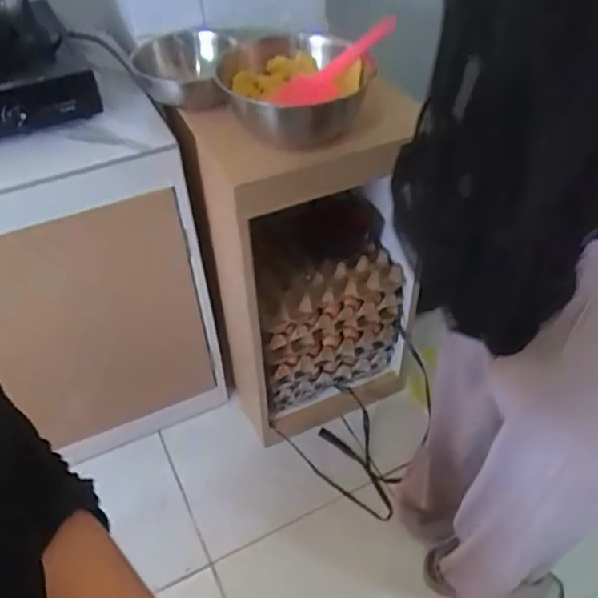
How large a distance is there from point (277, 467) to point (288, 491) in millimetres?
58

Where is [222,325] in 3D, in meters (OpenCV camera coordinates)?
(-0.159, 0.055, 1.248)

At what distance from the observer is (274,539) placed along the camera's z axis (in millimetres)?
1214

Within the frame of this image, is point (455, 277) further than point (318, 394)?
No

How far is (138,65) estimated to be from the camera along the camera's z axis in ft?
3.296

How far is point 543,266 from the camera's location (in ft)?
1.646

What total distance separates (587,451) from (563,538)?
179 millimetres

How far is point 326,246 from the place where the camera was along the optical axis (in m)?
1.223

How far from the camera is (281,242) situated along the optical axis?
123.4cm

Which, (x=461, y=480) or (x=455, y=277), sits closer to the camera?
(x=455, y=277)

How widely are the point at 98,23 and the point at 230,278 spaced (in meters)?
0.553

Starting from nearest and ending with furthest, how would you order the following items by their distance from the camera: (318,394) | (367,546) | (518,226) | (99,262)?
(518,226) → (99,262) → (367,546) → (318,394)

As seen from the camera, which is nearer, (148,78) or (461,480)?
(148,78)

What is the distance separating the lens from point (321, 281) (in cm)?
119.6

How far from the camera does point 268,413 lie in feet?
4.234

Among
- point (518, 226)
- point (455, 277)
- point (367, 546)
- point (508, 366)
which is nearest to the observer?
point (518, 226)

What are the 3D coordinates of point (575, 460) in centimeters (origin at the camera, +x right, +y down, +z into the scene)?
(29.6, 17.3, 63.6)

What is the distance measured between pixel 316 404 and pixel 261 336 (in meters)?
0.322

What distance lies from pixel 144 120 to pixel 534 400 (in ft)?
2.338

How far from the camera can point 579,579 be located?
1.093 meters

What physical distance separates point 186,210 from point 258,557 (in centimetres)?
69.5

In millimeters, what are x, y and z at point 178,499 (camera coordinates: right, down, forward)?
(-250, 416, 1246)

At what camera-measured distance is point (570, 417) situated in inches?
23.89
